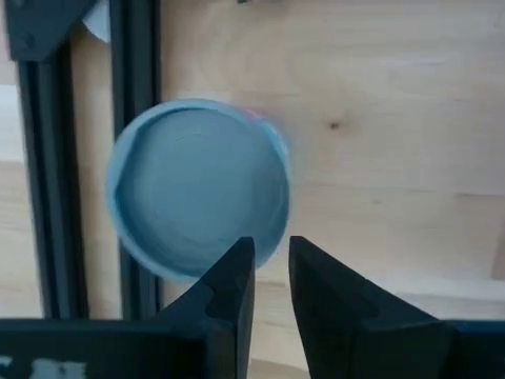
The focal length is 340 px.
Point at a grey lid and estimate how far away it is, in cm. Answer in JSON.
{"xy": [198, 183], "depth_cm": 12.4}
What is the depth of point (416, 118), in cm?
17.7
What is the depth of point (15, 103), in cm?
20.9
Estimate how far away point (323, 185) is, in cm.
19.4
